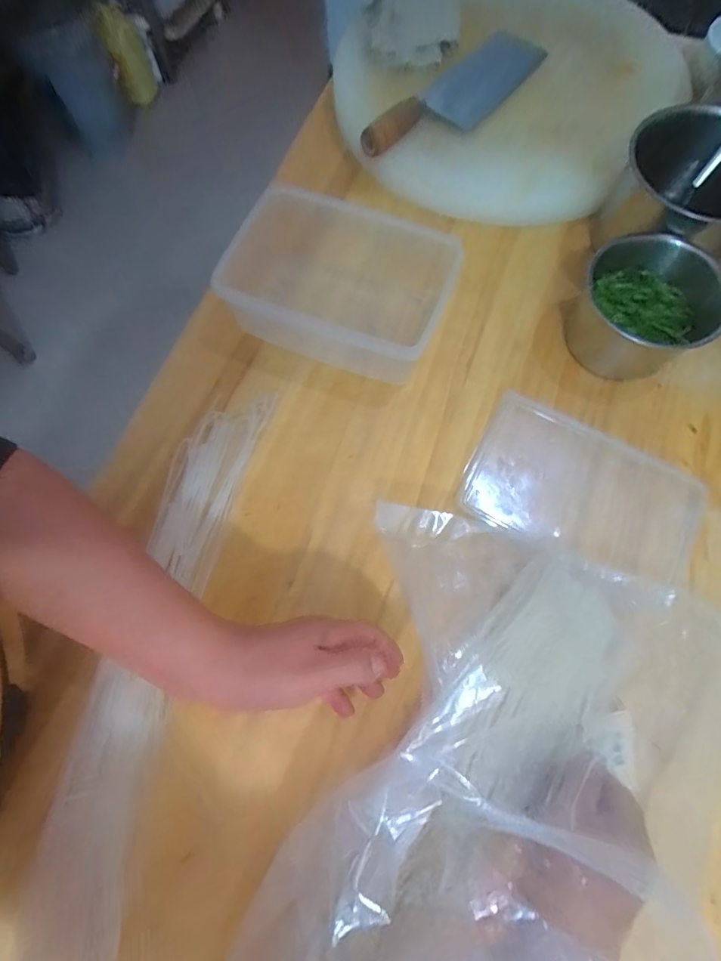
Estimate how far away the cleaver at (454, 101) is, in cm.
54.3
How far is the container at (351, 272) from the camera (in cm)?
47.5
